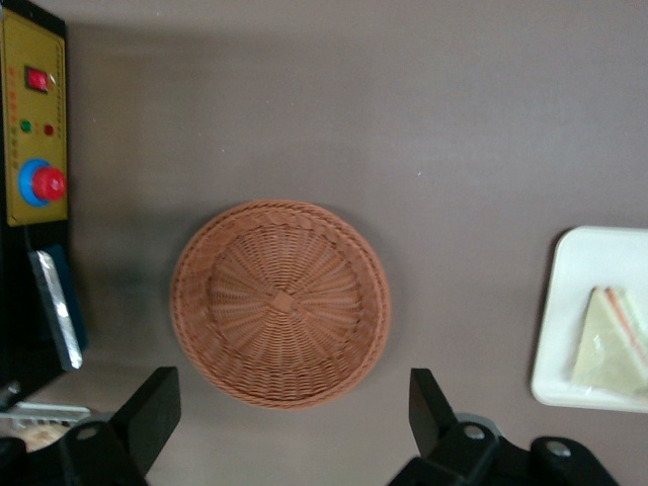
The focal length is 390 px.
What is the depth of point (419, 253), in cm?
54.9
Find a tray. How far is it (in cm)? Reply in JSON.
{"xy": [582, 294], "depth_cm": 54.8}
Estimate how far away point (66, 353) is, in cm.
47.8
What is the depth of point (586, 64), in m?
0.491
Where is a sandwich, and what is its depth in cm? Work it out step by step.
Pixel: (611, 344)
Opposite edges: (608, 392), (626, 294)
Span in the image = sqrt((626 - 608)^2 + (392 - 294)^2) = 100 px
True span ≈ 15.0 cm
Distance = focal length * true span / span in the image = 390 * 15.0 / 100 = 58.5 cm
